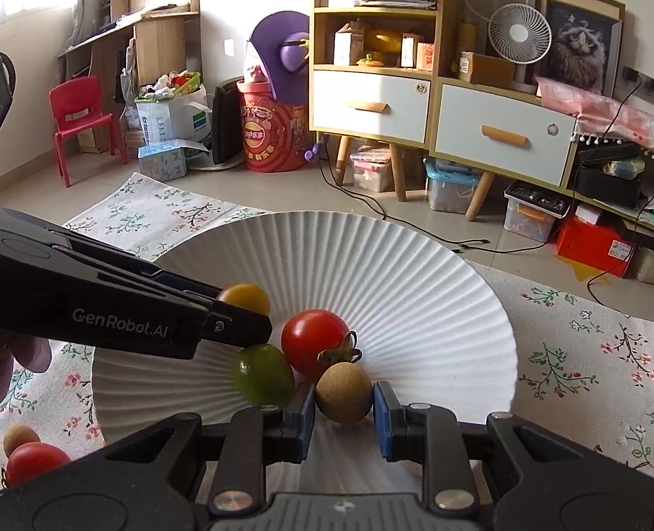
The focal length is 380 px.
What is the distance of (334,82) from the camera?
102.1 cm

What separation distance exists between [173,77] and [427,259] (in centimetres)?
154.3

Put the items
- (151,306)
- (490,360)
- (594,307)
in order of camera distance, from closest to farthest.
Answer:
(151,306), (490,360), (594,307)

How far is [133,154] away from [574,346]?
1.87 metres

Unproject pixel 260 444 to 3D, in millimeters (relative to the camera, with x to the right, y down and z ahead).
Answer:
(-15, 39, 76)

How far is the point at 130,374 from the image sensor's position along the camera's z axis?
158 millimetres

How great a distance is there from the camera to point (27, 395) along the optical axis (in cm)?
17.5

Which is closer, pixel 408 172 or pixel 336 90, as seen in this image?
pixel 336 90

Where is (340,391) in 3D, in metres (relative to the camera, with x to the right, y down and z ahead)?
(0.005, 0.047, 0.134)

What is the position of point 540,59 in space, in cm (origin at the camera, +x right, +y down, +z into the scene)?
(56.6, -58.0, 78.8)

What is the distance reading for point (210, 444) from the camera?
83 millimetres

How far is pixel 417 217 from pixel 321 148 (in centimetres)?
40.6

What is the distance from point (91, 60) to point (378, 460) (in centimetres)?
240.1

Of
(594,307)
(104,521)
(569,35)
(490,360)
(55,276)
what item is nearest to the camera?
(104,521)

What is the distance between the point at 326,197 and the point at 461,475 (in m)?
1.13

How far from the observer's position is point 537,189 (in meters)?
0.92

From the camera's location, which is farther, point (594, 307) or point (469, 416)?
point (594, 307)

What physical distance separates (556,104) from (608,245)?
0.41m

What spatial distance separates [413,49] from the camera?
97.5 centimetres

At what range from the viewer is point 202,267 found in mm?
227

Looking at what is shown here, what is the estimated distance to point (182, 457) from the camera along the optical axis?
6.7cm

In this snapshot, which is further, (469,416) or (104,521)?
(469,416)

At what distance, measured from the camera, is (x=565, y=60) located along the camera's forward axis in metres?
0.83
